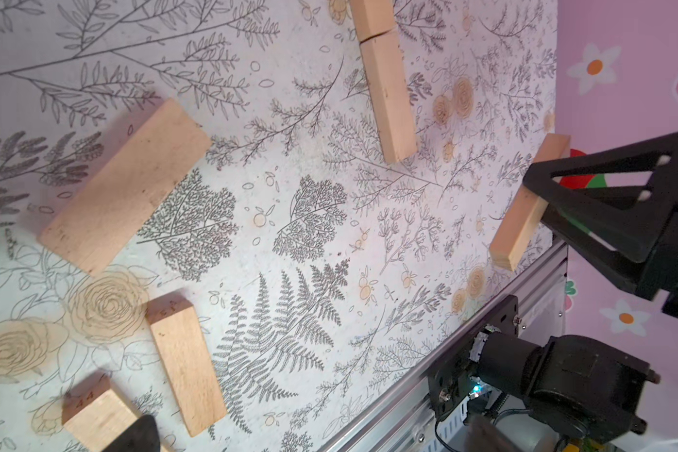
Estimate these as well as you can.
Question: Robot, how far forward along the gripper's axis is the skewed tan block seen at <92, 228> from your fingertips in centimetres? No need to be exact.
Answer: 8

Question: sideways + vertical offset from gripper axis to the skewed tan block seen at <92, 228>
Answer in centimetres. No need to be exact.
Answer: left by 11, up by 2

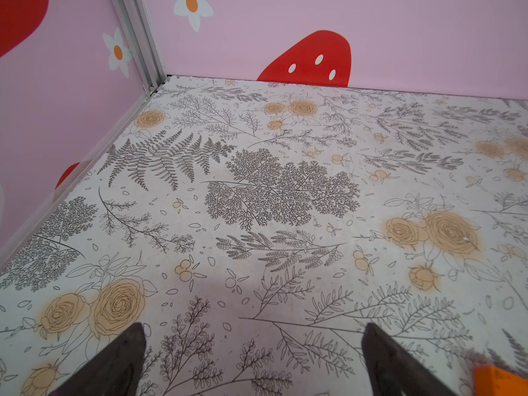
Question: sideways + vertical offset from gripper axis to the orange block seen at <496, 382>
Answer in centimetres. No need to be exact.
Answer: right by 13, down by 5

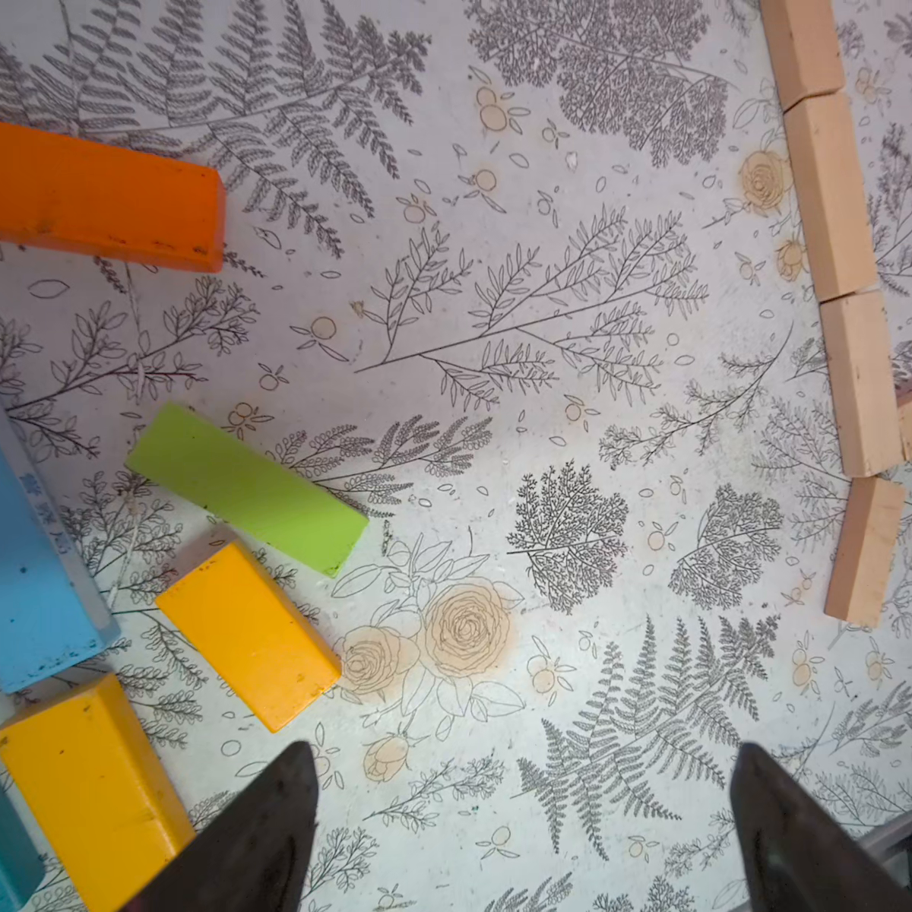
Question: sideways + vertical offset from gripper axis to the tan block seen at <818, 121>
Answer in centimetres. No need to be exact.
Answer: right by 14, up by 12

